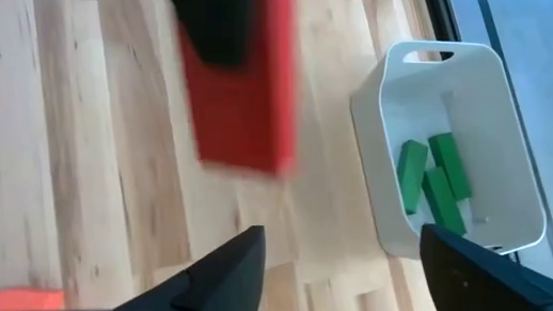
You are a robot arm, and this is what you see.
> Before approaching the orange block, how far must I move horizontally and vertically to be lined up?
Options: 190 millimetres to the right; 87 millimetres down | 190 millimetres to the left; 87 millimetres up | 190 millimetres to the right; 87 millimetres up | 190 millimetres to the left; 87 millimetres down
190 millimetres to the left; 87 millimetres down
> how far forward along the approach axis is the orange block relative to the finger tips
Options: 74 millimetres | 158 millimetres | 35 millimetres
74 millimetres
